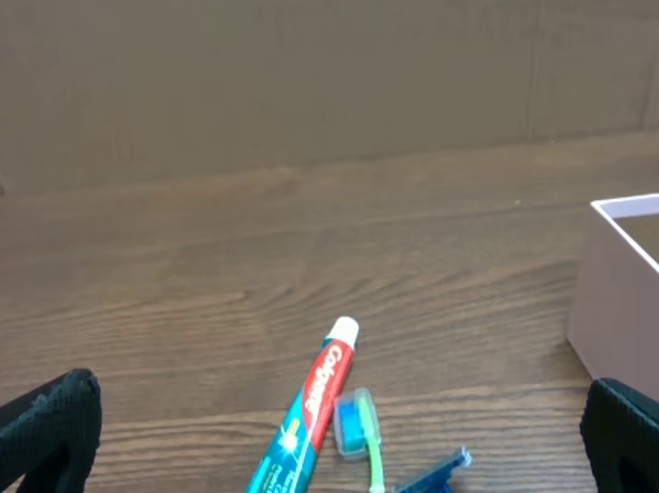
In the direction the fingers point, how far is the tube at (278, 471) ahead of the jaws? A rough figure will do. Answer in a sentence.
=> For the fingertips to be even with the tube at (278, 471), the arm must advance 0.10 meters.
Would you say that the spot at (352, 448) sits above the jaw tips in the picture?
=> No.
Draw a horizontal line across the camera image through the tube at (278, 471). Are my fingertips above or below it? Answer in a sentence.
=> The fingertips appear above the tube at (278, 471) in the camera image.
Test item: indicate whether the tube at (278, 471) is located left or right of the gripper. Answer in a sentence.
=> From the hand's current position, the tube at (278, 471) is to the left.
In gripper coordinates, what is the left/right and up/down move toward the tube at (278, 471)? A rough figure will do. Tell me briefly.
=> It's 0.03 meters to the left and 0.15 meters down.
